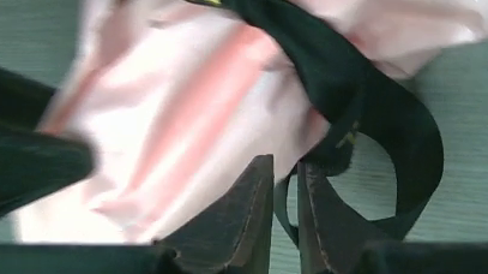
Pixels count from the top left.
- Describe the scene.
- A crumpled piece of pale pink fabric lies on a grey-green surface, with a black strap or ribbon looping across it and onto the surface. Dark gripper fingers come in from the bottom edge, close to the strap. Another blurry dark shape is at the left edge.
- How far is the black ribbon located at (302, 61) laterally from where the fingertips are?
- right by 0.6 centimeters
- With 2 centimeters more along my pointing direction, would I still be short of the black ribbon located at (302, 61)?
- yes
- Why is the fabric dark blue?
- The fabric isn't dark blue; it is a pale pink, close to white in places.
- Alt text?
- A robot gripper reaches toward a looped black strap lying on pale pink fabric.
